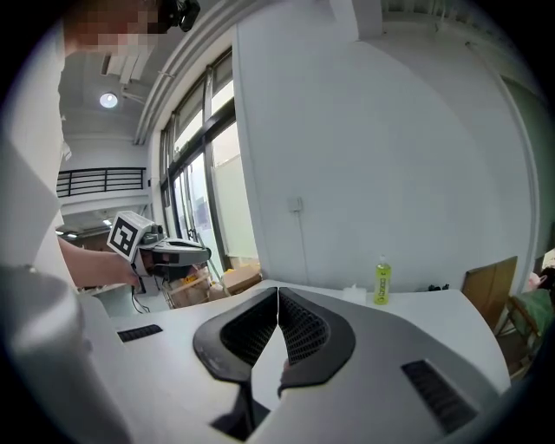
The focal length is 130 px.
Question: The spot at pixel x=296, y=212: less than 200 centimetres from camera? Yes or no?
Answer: Yes.

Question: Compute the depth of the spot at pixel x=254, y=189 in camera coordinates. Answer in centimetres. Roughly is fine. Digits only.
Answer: 90

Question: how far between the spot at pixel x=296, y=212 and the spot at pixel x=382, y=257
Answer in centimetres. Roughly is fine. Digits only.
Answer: 51

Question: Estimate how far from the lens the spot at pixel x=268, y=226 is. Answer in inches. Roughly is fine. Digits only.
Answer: 35

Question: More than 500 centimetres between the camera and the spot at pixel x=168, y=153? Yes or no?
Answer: No.

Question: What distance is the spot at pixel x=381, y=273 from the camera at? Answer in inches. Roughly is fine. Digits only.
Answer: 16

